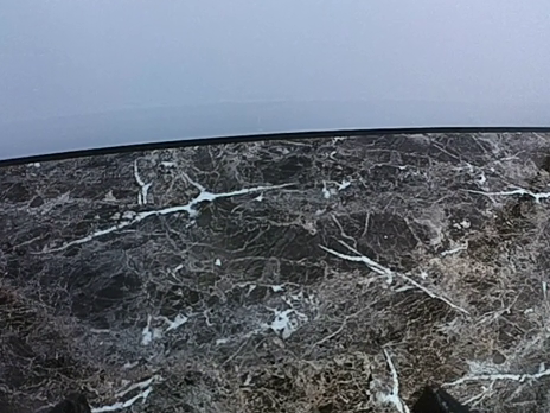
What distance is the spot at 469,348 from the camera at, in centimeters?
34.7

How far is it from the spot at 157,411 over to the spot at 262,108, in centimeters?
37.6

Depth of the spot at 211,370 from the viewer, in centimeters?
30.7

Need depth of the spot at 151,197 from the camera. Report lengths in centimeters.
42.1

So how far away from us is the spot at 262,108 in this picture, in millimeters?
513

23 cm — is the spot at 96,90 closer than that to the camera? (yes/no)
no

